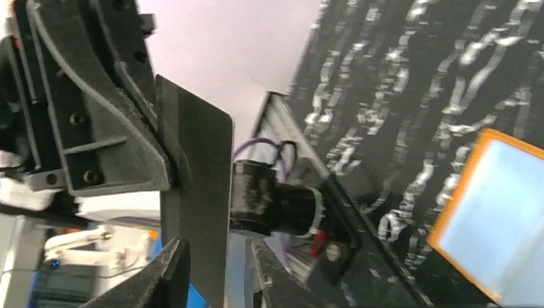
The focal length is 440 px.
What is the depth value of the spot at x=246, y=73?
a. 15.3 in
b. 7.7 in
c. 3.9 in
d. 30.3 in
d
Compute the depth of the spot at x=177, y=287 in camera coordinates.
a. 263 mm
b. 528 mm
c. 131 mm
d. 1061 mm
c
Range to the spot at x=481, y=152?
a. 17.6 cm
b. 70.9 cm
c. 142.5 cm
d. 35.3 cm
d
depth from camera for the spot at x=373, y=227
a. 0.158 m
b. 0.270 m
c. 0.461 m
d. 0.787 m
c
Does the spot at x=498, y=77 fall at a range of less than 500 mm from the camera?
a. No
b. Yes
b
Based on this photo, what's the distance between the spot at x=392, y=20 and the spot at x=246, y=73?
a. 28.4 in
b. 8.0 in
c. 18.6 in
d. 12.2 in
d
